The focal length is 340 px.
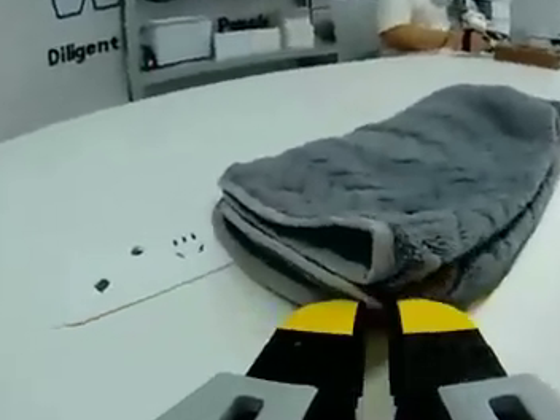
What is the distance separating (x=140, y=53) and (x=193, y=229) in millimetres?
2102

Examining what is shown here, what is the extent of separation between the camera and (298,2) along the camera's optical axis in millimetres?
2459

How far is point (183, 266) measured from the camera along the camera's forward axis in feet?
0.617

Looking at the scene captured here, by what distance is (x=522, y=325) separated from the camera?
0.112 metres

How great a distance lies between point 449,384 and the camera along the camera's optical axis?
0.064 m

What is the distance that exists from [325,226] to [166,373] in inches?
3.78

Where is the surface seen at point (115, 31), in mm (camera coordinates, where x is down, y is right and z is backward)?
(-1092, -1202, -1864)

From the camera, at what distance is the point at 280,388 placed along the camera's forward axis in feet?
0.244

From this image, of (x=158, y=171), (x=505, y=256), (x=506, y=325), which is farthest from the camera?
(x=158, y=171)

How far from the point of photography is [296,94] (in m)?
0.549

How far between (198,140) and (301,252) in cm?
27.7

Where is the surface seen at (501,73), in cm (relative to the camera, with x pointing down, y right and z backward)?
(-32.8, 53.9, -64.9)

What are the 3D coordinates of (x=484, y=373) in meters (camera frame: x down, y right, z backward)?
(0.042, 0.045, -0.064)

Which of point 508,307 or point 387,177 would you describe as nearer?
point 508,307

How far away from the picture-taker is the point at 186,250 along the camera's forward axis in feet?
0.657

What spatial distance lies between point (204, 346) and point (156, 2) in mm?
2435

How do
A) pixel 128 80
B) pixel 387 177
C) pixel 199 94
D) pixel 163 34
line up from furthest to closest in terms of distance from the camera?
pixel 128 80 → pixel 163 34 → pixel 199 94 → pixel 387 177

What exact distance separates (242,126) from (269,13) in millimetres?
2442

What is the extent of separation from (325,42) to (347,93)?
224.7 cm

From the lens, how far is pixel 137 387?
0.393 feet

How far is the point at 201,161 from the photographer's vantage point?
0.325 m

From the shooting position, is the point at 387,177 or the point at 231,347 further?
the point at 387,177
